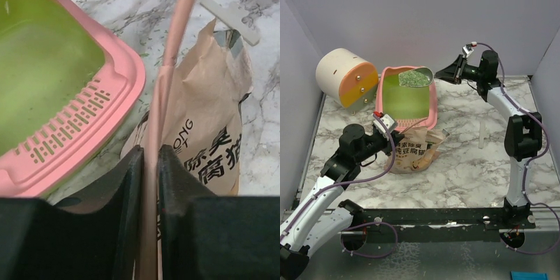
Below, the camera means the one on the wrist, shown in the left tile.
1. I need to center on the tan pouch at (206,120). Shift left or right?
right
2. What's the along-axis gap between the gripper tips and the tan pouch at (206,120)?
0.038 metres
